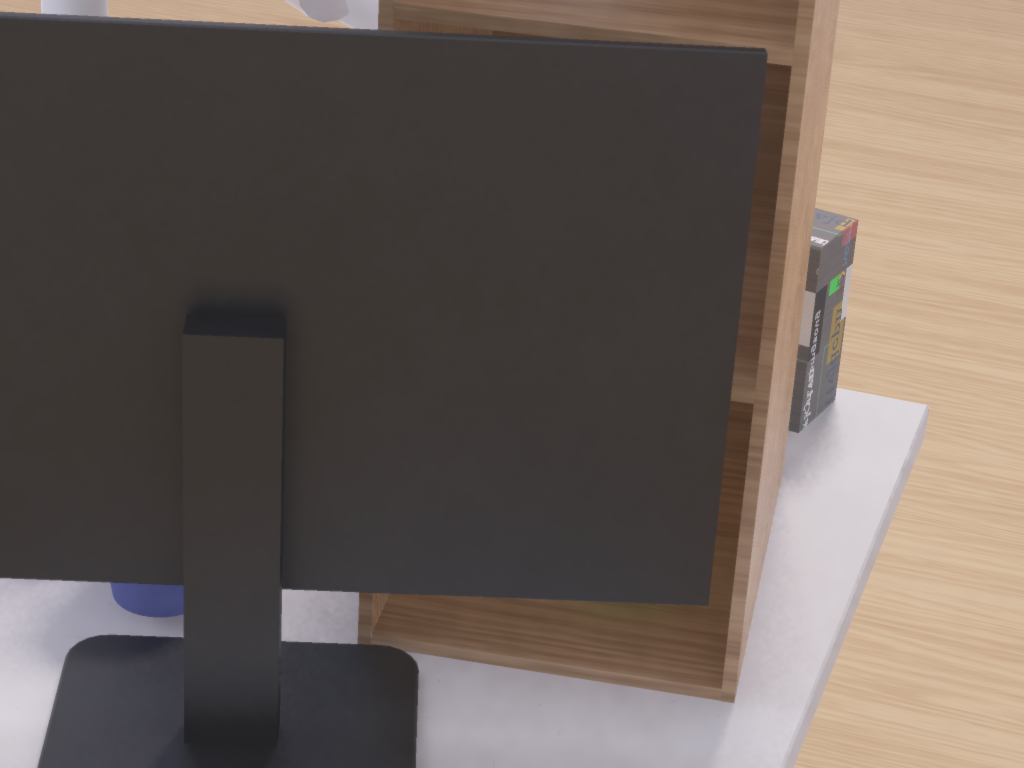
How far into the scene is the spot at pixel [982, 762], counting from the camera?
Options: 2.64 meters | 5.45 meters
2.64 meters
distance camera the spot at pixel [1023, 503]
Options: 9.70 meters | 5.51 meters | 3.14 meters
3.14 meters
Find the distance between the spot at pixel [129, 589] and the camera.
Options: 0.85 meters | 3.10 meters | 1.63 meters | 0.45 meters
1.63 meters
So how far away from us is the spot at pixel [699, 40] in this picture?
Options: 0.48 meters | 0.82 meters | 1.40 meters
1.40 meters
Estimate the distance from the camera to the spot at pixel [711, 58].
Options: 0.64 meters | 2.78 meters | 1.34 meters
1.34 meters
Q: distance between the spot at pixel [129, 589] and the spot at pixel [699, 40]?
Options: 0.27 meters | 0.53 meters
0.53 meters
